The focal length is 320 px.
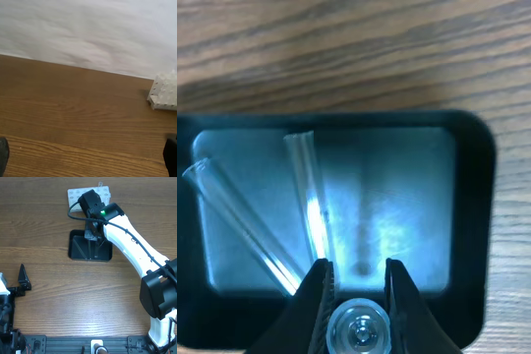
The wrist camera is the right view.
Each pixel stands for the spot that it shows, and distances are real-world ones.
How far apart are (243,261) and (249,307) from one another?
32 millimetres

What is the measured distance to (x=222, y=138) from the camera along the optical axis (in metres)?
0.202

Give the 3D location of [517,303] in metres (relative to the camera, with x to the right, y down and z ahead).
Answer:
(0.110, 0.085, 0.213)

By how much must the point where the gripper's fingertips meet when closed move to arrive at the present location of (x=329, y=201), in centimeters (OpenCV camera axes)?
(-1.7, -1.6, 10.6)

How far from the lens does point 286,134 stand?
0.198 m

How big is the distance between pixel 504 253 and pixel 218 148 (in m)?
0.195

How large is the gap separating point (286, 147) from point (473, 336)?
151mm

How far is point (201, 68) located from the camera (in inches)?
7.72

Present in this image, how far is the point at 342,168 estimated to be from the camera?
20.1cm

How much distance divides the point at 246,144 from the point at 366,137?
75mm

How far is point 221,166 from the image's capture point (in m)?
0.206

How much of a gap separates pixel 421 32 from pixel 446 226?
11.8cm

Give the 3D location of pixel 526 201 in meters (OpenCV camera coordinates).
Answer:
(0.109, 0.015, 0.200)

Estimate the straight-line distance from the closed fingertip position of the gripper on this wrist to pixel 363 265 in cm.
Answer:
11.6

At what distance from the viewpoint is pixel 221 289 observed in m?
0.221

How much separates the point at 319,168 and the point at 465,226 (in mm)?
96

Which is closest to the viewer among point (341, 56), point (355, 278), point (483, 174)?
point (483, 174)

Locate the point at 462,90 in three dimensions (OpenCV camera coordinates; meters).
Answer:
(0.065, -0.051, 0.191)

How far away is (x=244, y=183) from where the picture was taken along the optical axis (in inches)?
8.15

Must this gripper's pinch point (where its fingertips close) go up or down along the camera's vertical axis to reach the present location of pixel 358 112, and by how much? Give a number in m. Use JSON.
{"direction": "up", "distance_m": 0.070}

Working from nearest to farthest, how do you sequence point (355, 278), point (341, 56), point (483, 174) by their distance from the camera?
point (483, 174) < point (341, 56) < point (355, 278)

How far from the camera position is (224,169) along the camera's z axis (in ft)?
0.676

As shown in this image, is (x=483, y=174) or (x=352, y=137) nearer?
(x=483, y=174)

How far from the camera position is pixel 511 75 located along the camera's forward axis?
0.616ft

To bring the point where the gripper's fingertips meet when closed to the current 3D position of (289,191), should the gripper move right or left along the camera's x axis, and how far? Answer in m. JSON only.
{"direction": "left", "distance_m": 0.043}

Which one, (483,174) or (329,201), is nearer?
(483,174)

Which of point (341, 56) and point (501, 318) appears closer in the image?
point (341, 56)
